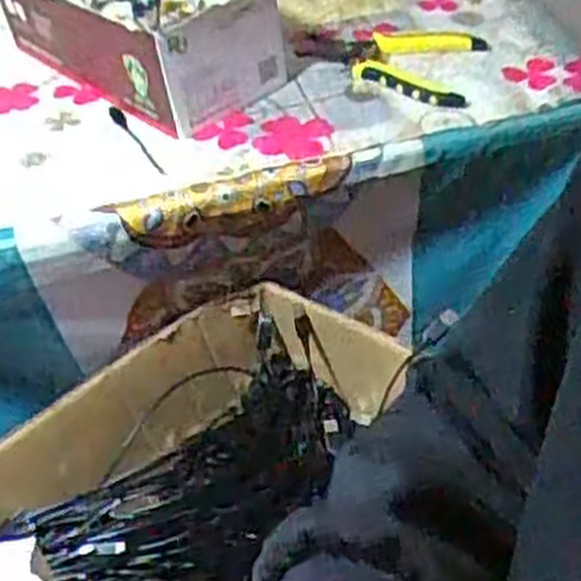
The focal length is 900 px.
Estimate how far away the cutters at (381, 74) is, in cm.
80.7
